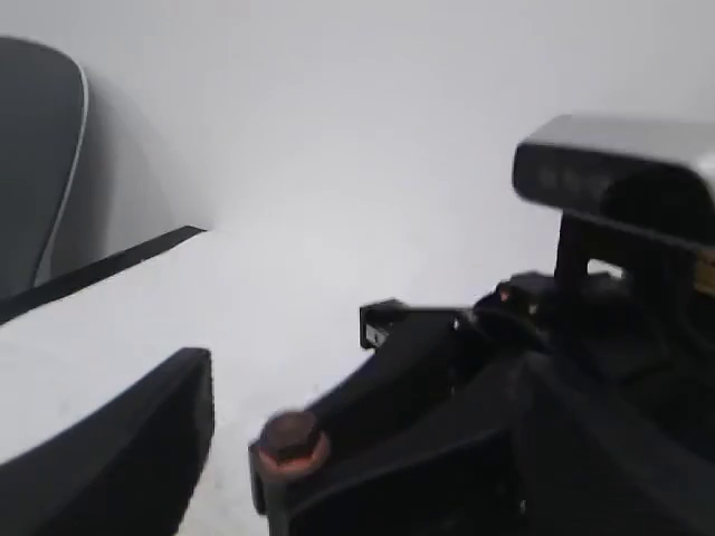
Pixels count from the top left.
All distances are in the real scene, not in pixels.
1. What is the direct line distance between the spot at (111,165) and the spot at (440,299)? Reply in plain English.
The direct distance between the spot at (111,165) and the spot at (440,299) works out to 61.7 centimetres.
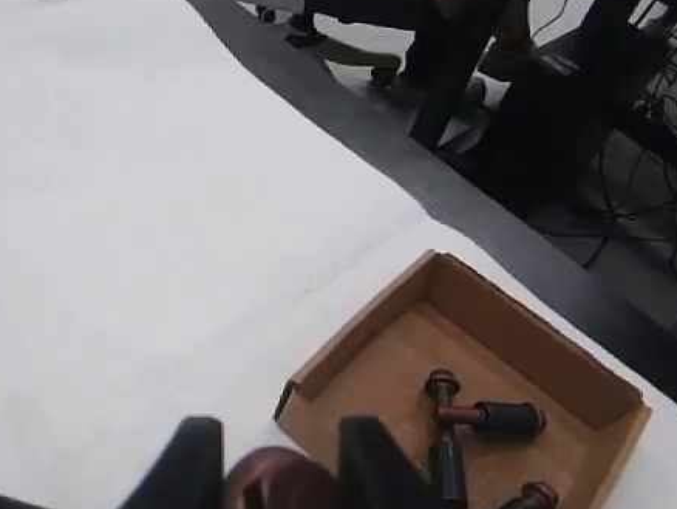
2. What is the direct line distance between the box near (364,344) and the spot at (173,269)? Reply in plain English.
The direct distance between the box near (364,344) and the spot at (173,269) works out to 12.6 centimetres.
